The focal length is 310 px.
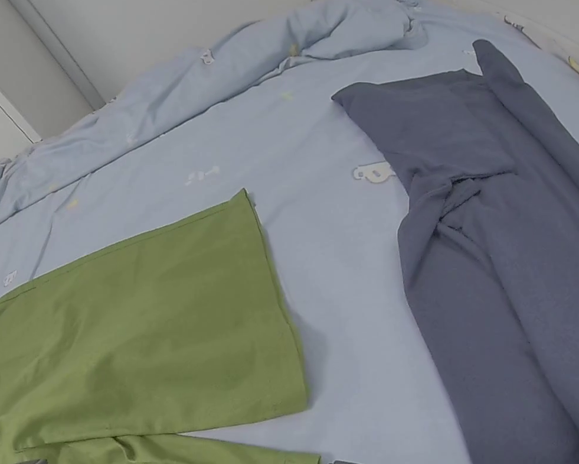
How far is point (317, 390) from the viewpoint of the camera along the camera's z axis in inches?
7.45

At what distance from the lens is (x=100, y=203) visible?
46.5 centimetres

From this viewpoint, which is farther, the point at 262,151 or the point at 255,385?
the point at 262,151

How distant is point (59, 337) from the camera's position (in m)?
0.25

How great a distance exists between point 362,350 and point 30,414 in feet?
0.90

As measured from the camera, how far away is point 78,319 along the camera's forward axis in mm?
267

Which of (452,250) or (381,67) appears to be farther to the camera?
(381,67)

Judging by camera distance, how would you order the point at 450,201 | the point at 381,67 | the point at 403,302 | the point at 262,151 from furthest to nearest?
the point at 381,67 → the point at 262,151 → the point at 450,201 → the point at 403,302

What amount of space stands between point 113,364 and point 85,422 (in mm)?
58

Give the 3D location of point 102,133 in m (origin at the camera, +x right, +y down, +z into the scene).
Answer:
(-0.399, -0.248, 0.611)

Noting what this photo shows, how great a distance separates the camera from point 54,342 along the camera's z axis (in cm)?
24.1

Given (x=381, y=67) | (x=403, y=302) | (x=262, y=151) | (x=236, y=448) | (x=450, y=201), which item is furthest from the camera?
(x=381, y=67)

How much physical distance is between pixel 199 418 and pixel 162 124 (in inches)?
22.41

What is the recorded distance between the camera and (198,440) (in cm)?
16.9

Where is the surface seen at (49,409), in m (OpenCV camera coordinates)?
(-0.185, 0.136, 0.160)

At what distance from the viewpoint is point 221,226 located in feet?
1.06

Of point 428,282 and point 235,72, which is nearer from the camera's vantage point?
point 428,282

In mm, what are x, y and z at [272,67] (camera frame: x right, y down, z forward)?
(-16, -339, 632)

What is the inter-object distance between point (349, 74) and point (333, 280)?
16.96 inches

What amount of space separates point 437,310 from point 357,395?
8.1 centimetres

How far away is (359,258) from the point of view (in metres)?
0.26

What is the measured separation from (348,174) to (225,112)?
12.71 inches

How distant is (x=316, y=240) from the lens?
0.940ft
